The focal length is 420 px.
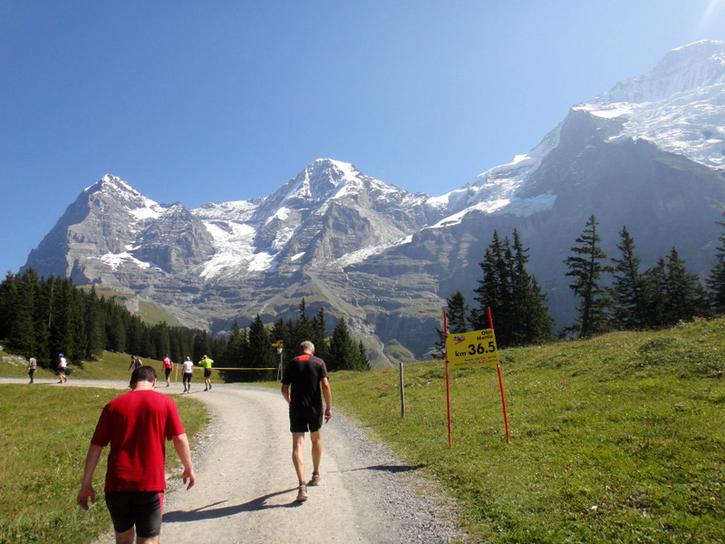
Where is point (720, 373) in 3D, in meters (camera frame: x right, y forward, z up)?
(12.02, 14.20, -3.39)

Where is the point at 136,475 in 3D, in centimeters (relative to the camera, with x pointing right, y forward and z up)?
(-269, 504, -242)

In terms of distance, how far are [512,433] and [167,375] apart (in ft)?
111

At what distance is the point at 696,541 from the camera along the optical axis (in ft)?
19.1

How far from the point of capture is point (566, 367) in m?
22.3

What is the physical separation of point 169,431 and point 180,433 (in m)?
0.16

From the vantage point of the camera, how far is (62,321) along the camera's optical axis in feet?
227

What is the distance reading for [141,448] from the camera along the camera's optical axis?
516 cm

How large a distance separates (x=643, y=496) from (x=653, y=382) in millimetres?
9084

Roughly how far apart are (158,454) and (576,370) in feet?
66.5

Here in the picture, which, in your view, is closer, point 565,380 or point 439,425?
point 439,425

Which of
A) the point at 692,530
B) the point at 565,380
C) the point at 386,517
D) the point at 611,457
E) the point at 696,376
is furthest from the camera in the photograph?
the point at 565,380

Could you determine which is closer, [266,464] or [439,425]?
[266,464]

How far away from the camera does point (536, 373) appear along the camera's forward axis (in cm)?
2339

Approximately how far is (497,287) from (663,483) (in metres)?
51.0

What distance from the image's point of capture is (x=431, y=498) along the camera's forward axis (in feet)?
28.2

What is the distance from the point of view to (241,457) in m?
12.5

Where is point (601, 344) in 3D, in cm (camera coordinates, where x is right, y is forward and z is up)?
(1422, 2522, -435)

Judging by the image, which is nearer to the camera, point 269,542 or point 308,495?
point 269,542

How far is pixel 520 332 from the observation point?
54.5m

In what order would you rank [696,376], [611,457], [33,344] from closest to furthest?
1. [611,457]
2. [696,376]
3. [33,344]

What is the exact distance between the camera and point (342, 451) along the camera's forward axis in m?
13.1

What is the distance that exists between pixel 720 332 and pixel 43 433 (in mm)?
29475
